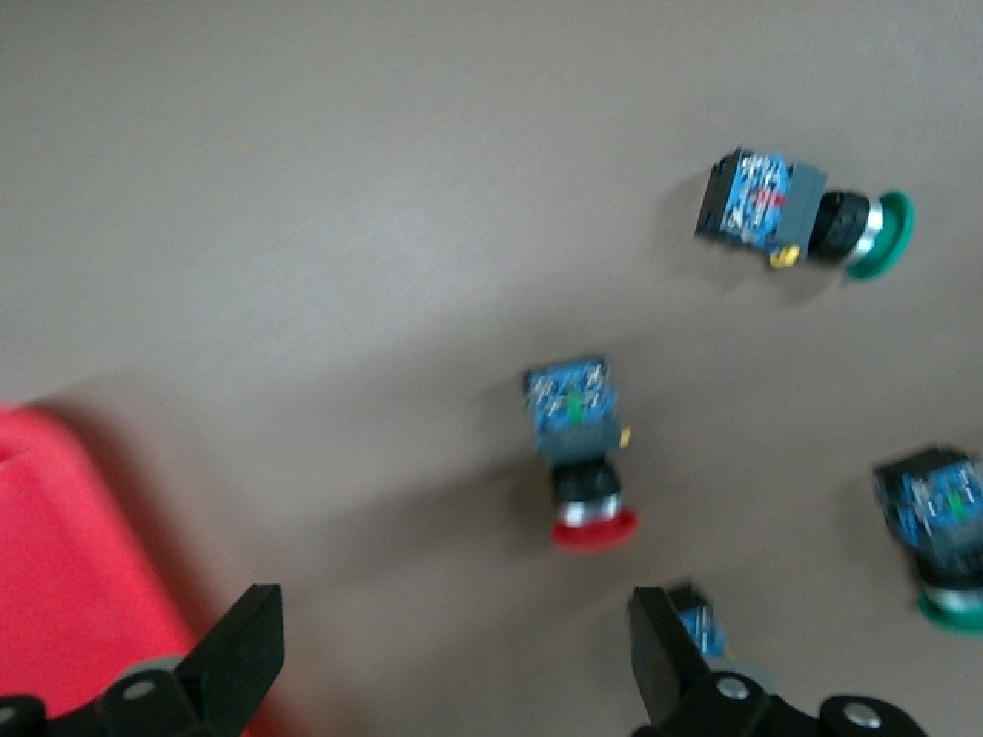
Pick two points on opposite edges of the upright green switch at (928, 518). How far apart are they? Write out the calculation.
Real size ≈ 8.0 cm
Edges: (928, 447), (928, 618)
Size in the image = 618 - 447 = 171 px
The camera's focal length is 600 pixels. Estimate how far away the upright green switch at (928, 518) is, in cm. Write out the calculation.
Distance = focal length * real size / size in the image = 600 * 8.0 / 171 = 28.1 cm
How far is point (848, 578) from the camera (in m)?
0.288
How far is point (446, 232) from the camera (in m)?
0.258
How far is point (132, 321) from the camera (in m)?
0.252
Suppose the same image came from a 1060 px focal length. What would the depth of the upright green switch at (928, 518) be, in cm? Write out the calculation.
Distance = focal length * real size / size in the image = 1060 * 8.0 / 171 = 49.6 cm
